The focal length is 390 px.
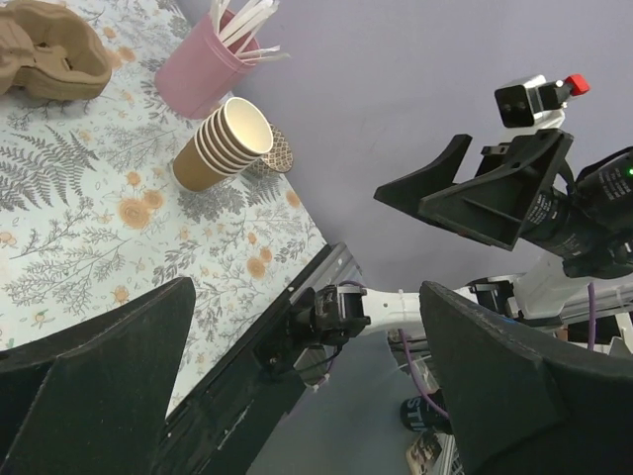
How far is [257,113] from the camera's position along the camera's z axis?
587 mm

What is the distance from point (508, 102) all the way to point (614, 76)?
0.388 m

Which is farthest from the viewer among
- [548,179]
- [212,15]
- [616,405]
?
[212,15]

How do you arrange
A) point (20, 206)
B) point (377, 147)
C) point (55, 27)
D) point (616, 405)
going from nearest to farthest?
point (616, 405)
point (20, 206)
point (55, 27)
point (377, 147)

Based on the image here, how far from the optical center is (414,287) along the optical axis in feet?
2.890

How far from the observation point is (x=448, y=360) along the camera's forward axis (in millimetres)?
118

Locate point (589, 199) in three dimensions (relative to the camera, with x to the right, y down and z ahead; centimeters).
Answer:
(25.0, -3.7, 34.1)

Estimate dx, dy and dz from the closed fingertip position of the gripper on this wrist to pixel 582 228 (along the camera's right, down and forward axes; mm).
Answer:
(258, -30, 211)

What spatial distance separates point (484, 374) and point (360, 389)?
2.364 feet

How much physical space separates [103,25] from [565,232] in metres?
0.710

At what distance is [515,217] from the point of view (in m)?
0.307

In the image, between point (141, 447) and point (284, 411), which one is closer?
point (141, 447)

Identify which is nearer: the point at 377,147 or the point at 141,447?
the point at 141,447

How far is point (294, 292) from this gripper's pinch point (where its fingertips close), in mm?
579

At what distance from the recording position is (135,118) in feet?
1.951

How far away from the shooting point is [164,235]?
1.823 ft

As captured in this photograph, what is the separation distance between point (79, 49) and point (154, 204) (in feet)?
0.714

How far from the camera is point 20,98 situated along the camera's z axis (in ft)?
1.548

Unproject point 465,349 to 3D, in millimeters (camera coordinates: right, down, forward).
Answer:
(42, 29, 105)

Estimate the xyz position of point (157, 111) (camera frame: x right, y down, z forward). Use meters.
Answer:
(-0.248, -0.213, 0.634)

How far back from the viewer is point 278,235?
29.55 inches

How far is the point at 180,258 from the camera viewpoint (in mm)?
561

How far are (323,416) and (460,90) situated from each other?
611 millimetres

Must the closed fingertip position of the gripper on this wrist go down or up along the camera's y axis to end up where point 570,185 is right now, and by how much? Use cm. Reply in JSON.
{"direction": "up", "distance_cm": 6.9}

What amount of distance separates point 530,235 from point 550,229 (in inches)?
0.68

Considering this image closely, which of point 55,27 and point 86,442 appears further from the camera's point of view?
point 55,27

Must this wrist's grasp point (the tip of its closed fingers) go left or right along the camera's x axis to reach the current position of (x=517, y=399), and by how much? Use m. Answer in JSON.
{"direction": "right", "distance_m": 0.044}
